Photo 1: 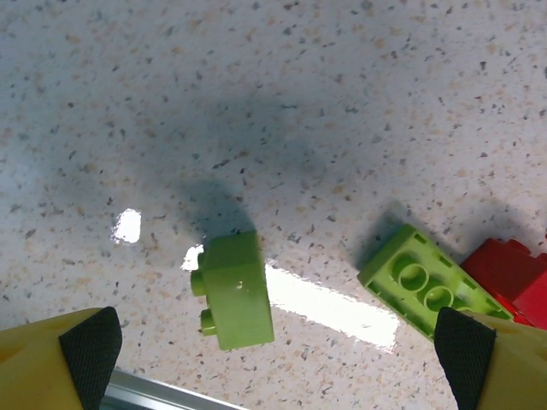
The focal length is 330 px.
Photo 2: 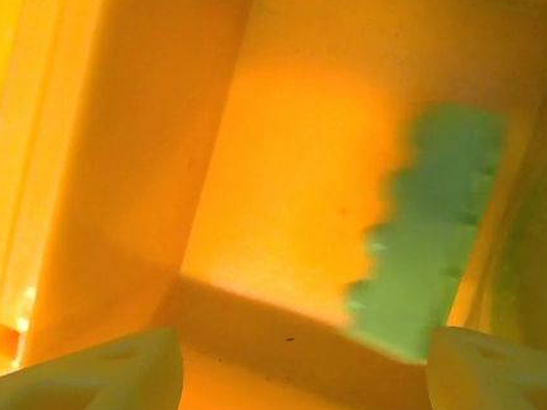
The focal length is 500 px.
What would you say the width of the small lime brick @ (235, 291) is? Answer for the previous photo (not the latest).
It's about 2.0cm across.
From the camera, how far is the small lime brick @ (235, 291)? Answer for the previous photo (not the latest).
It's about 11.1cm away.
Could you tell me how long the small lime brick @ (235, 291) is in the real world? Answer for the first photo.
It's about 4.2cm long.
